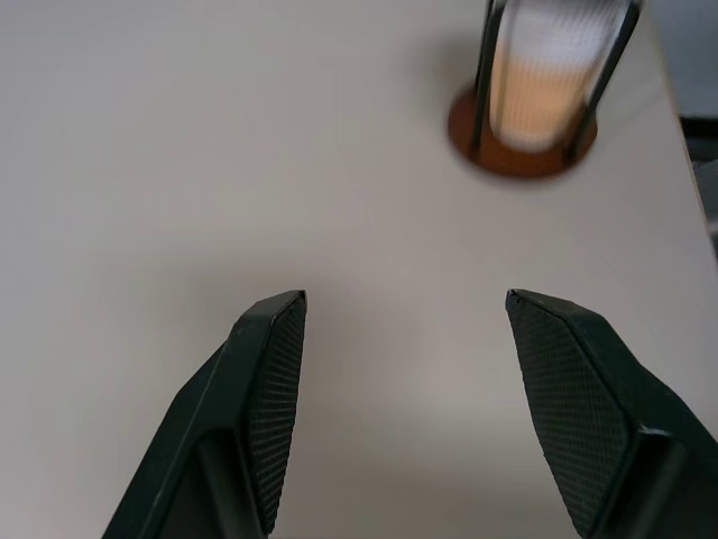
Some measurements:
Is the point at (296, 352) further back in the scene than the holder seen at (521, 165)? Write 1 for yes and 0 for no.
0
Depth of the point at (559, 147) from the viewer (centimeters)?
29.8
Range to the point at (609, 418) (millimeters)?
62
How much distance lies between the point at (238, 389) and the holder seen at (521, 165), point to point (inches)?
11.0
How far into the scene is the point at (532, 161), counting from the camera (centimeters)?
29.8
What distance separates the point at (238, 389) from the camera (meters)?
0.064
